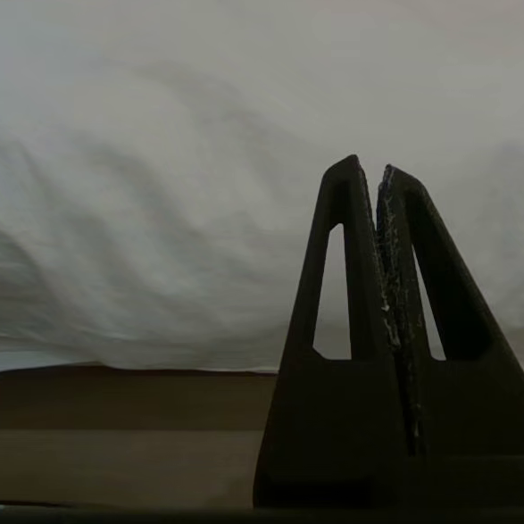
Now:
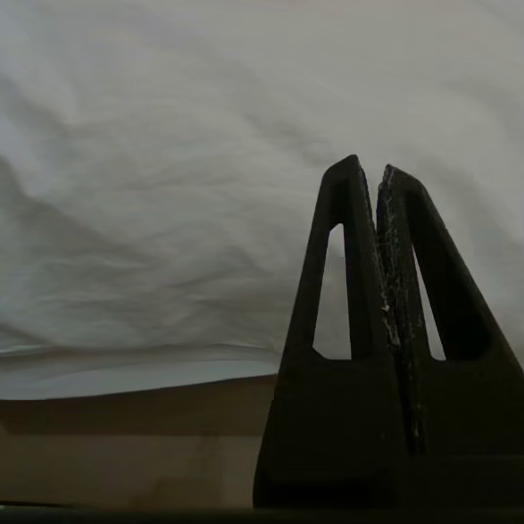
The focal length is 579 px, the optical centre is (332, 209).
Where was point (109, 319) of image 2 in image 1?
out of view
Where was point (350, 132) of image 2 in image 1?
[20, 118]
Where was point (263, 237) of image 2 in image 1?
out of view
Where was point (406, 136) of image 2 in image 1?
[80, 122]
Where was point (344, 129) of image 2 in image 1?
[15, 116]
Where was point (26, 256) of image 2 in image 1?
out of view
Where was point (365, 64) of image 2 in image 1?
[56, 51]
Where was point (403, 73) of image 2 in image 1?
[94, 60]
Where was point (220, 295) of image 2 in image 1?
out of view
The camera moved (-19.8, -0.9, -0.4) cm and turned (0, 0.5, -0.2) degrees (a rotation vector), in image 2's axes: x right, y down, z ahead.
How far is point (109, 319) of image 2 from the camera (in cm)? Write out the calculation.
Match in image 1: out of view, so can't triangulate
Depth by eye ≈ 39.8 cm
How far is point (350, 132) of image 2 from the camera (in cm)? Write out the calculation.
Match in image 1: (20, 118)
Lens distortion: small
With the camera's turn undone = (20, 118) rotated by (0, -0.5, 0.2) degrees = (14, 116)
Shift in x = 14 − 350 = -336 px
Pixels from centre = 14 − 332 = -318 px
Depth = (focal length × move right − pixels from centre × move ahead) / shift = (579 × (-19.8) − (-318) × (-0.4)) / (-336) = (-11464.2 − 127.2) / (-336) = -11591.4 / (-336) = 34.5 cm
